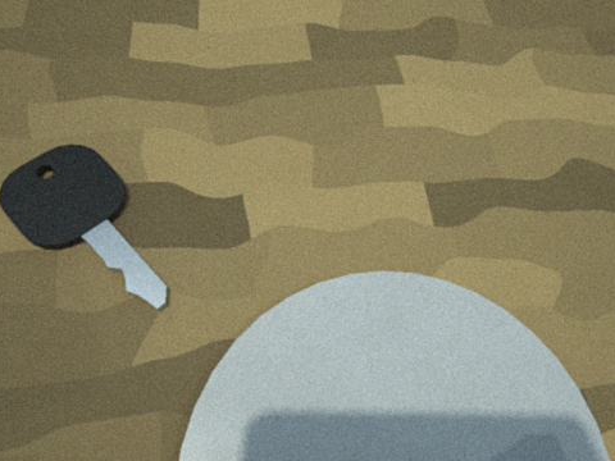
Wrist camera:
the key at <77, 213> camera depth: 129 millimeters.
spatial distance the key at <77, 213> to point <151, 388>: 46 millimeters.
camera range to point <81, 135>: 143 millimeters.
